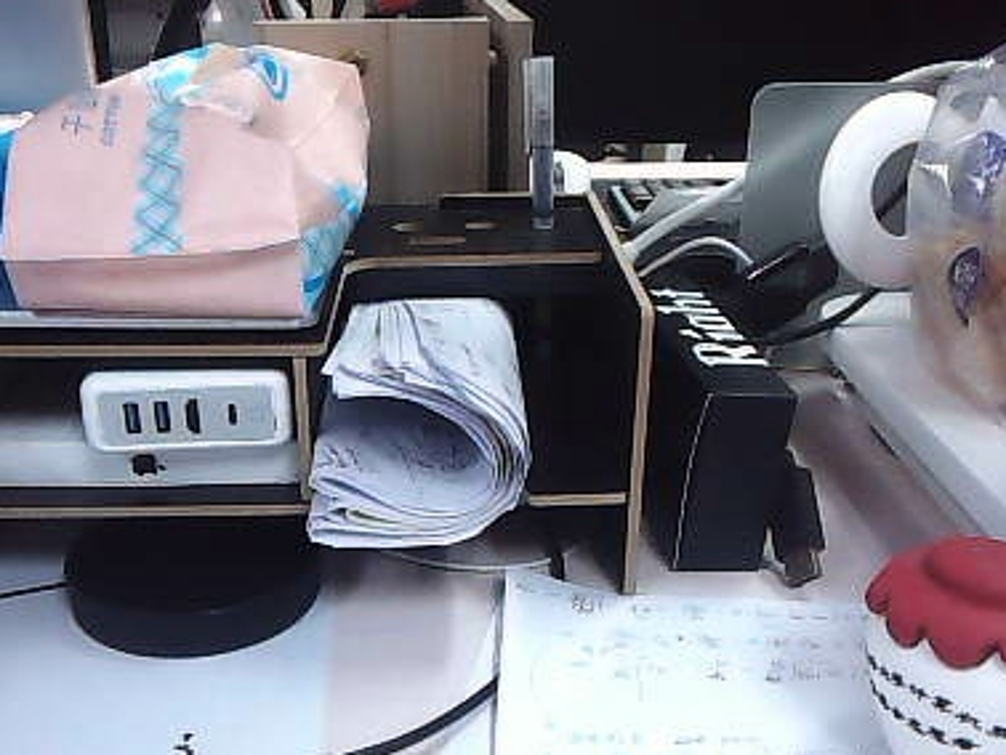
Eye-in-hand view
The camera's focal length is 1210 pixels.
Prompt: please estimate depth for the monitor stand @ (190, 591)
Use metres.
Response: about 0.45 metres

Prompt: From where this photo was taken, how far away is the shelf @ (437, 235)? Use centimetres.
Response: about 56 centimetres

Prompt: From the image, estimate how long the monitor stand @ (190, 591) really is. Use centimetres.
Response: about 9 centimetres

